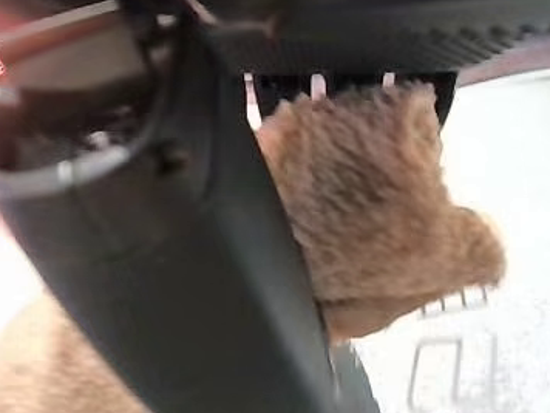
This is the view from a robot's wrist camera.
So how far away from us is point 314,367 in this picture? 9 cm.
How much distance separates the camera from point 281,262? 9 cm.
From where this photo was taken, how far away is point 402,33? 6 cm.
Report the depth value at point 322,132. 10 cm.
